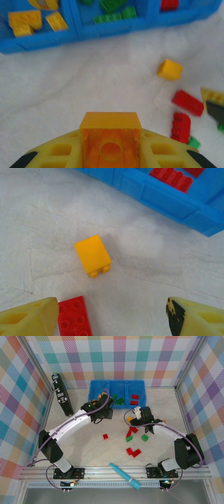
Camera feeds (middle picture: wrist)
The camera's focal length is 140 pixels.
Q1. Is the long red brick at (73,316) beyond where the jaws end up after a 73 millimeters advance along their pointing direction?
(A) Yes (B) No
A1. (B)

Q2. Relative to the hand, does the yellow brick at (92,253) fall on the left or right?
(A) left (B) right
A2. (A)

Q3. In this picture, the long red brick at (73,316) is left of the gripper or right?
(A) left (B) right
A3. (A)

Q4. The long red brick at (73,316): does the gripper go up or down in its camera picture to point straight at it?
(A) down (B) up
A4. (A)

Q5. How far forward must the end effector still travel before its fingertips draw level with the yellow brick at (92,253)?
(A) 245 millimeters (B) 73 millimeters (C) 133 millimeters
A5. (B)

